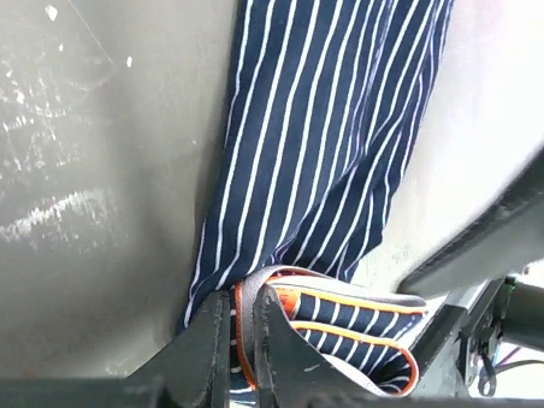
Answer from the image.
Input: Along the approach axis only, how far from the fingertips to the striped cloth at (x=342, y=27)?
Output: 0.075 m.
Input: What direction, left or right, puts the gripper in line with the striped cloth at (x=342, y=27)?
Output: Right.
